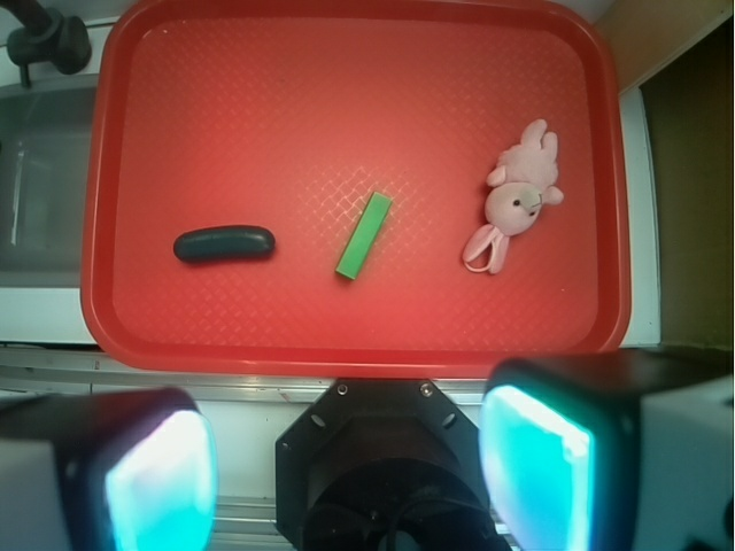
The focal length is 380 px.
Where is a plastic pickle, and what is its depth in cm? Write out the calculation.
Pixel: (223, 245)
Opposite edges: (173, 247), (274, 240)
Size in the image = sqrt((274 - 173)^2 + (247 - 240)^2) = 101 px
Real size ≈ 6.9 cm
Distance = focal length * real size / size in the image = 380 * 6.9 / 101 = 26.0 cm
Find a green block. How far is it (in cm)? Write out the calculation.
Pixel: (363, 234)
Opposite edges: (344, 276), (383, 195)
Size in the image = sqrt((383 - 344)^2 + (276 - 195)^2) = 90 px
Real size ≈ 6.0 cm
Distance = focal length * real size / size in the image = 380 * 6.0 / 90 = 25.3 cm
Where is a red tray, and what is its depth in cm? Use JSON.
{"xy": [343, 352], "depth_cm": 27.3}
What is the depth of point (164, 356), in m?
0.26
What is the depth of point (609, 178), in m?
0.28
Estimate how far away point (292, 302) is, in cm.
27.7
